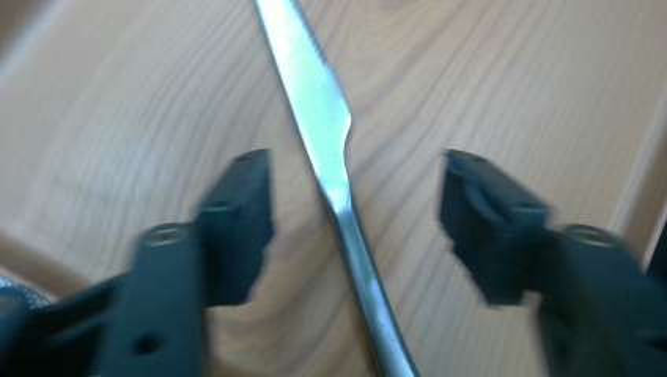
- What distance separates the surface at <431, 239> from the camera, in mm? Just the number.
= 142
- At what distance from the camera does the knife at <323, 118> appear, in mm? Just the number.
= 143
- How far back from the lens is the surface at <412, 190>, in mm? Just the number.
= 144
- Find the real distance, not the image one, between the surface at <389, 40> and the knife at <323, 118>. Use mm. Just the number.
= 48
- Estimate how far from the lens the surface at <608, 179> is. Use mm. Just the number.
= 153
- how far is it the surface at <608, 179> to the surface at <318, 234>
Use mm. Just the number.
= 133
